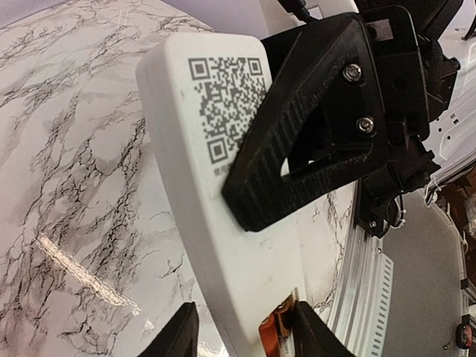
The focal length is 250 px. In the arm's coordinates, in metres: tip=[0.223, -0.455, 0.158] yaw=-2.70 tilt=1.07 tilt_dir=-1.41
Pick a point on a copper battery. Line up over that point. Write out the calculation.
Copper battery: at (268, 336)
Spot straight below the gripper: (245, 314)
Gap right in the picture ≈ 0.004 m
Gap up in the picture ≈ -0.010 m
Picture right, in the arm's axes = (cos(yaw), sin(yaw)) = (cos(-2.70), sin(-2.70)) = (-0.904, -0.427)
Picture up, in the arm's axes = (-sin(yaw), cos(yaw)) = (0.427, -0.904)
Move = gap right × picture right + gap up × picture up = 0.004 × (-0.904, -0.427) + (-0.010) × (0.427, -0.904) = (-0.008, 0.007) m
Target = tip + move = (0.223, -0.455) + (-0.008, 0.007) = (0.215, -0.448) m
Distance to move = √((-0.008)² + 0.007²) = 0.011 m
Lined up to begin with (within 0.02 m)? 0.011 < 0.02, so yes
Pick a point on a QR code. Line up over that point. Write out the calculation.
QR code: at (224, 105)
Spot straight below the gripper: (245, 314)
Gap right in the picture ≈ -0.034 m
Gap up in the picture ≈ 0.042 m
Picture right, in the arm's axes = (cos(yaw), sin(yaw)) = (cos(-2.70), sin(-2.70)) = (-0.904, -0.427)
Picture up, in the arm's axes = (-sin(yaw), cos(yaw)) = (0.427, -0.904)
Move = gap right × picture right + gap up × picture up = -0.034 × (-0.904, -0.427) + 0.042 × (0.427, -0.904) = (0.049, -0.023) m
Target = tip + move = (0.223, -0.455) + (0.049, -0.023) = (0.272, -0.478) m
Distance to move = √(0.049² + (-0.023)²) = 0.054 m
Lined up to begin with (within 0.02 m)? 0.054 ≥ 0.02, so no
